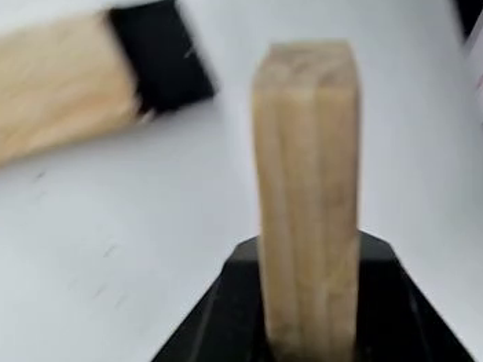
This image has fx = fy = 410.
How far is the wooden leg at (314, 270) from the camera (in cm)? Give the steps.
Physical size ≈ 1.3 cm
Endpoints: (260, 270), (357, 270)
Size in pixels = 357 - 260 = 97 px
Depth = focal length × physical size / size in pixels = 410 × 1.3 / 97 = 5.5 cm
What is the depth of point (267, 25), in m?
0.17
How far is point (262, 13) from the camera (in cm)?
16.4
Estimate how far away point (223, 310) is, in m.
0.07
